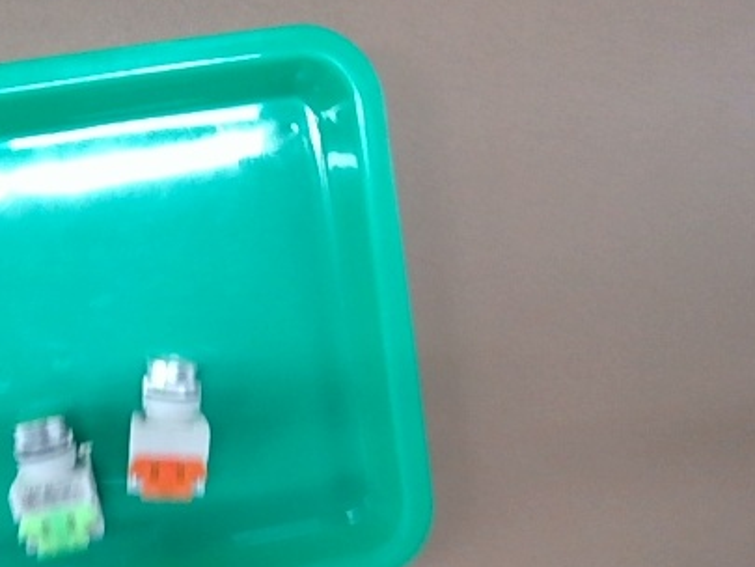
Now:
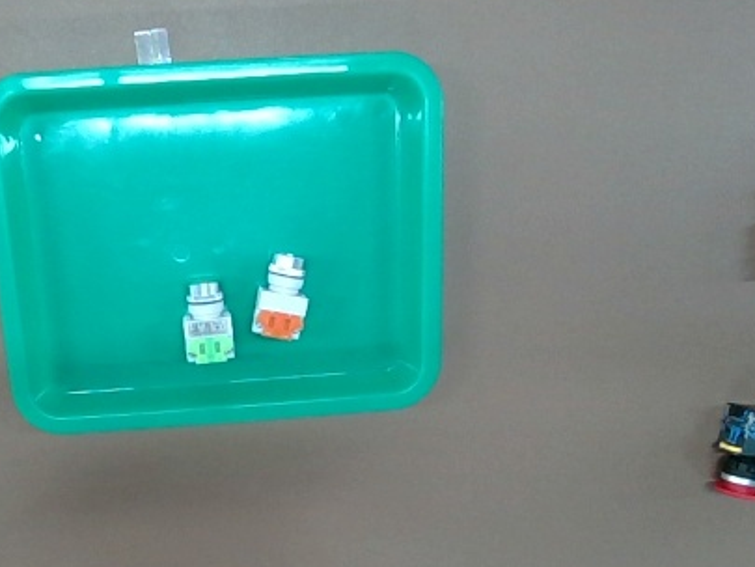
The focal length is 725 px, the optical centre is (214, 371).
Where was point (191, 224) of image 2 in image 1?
[11, 328]
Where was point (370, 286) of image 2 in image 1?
[307, 392]
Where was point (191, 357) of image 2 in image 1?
[29, 545]
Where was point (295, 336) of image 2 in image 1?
[197, 489]
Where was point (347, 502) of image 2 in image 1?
out of view
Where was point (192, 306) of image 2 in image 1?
[24, 462]
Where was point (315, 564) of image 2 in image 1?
out of view
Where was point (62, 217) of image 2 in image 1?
out of view
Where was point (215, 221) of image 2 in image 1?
[49, 318]
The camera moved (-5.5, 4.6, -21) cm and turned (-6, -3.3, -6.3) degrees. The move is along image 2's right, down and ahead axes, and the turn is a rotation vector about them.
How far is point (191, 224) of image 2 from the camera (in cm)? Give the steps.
Same point in image 1: (11, 328)
Lens distortion: small
Corrected for the turn = (11, 328) rotated by (6, 3.3, 6.3) degrees = (63, 232)
Shift in x = 63 - 191 = -128 px
Pixels from centre = 63 - 214 = -151 px
Depth = (focal length × move right - pixels from centre × move ahead) / shift = (725 × (-5.5) - (-151) × (-21)) / (-128) = (-3987.5 - 3171) / (-128) = -7158.5 / (-128) = 55.9 cm
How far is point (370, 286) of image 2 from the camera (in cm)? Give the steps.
Same point in image 1: (307, 392)
Lens distortion: small
Corrected for the turn = (307, 392) rotated by (6, 3.3, 6.3) degrees = (351, 328)
Shift in y = 328 - 286 = 42 px
Pixels from centre = 328 - 371 = -43 px
Depth = (focal length × move down - pixels from centre × move ahead) / shift = (725 × 4.6 - (-43) × (-21)) / 42 = (3335 - 903) / 42 = 2432 / 42 = 57.9 cm
